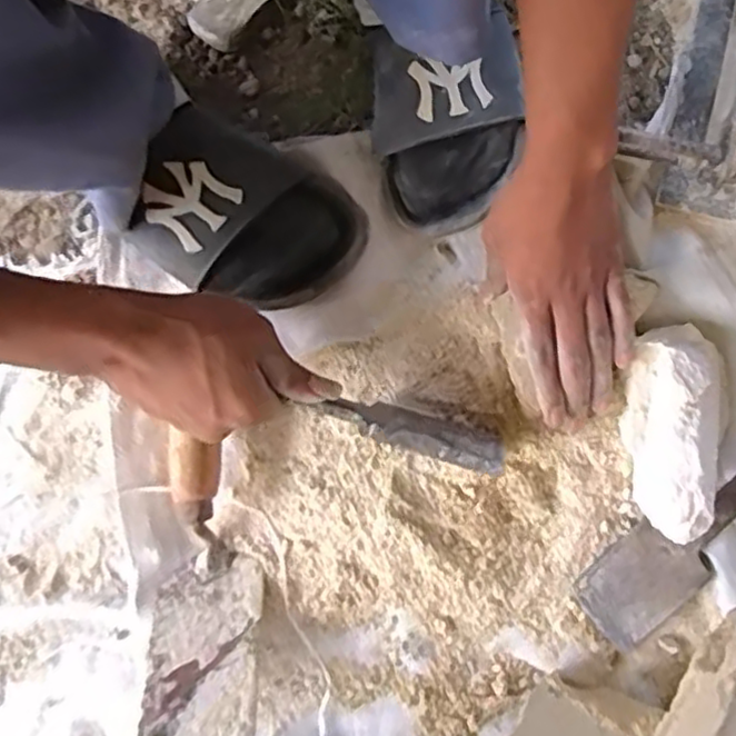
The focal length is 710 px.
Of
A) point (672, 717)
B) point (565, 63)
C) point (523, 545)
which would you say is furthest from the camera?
point (523, 545)

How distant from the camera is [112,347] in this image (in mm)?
448

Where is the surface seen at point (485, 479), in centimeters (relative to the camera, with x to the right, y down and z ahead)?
(8.8, 7.1, 52.7)

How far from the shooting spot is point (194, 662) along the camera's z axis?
0.548m

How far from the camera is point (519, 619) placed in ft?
1.723

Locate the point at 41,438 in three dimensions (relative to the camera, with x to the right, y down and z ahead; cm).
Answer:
(-21.6, 3.5, 60.1)

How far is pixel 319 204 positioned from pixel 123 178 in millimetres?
143

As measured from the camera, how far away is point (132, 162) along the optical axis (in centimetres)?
42.3

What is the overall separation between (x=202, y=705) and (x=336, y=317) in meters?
0.243

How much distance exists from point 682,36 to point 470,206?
21.8 cm

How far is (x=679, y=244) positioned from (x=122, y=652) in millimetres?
468

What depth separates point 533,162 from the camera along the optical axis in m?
0.410

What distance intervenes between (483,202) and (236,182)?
16.9 centimetres

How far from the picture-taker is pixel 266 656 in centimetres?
56.1

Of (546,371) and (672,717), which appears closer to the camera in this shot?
(672,717)

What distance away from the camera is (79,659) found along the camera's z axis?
59.9 centimetres

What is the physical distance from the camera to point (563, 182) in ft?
1.339

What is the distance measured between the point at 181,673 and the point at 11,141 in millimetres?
354

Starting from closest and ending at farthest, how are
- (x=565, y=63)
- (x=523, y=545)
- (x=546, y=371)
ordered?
(x=565, y=63) → (x=546, y=371) → (x=523, y=545)

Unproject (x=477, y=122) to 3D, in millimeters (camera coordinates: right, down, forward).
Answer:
(77, -175, 480)

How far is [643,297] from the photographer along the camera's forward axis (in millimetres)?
479

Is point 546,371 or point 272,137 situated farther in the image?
point 272,137

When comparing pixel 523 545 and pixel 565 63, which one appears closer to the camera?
pixel 565 63
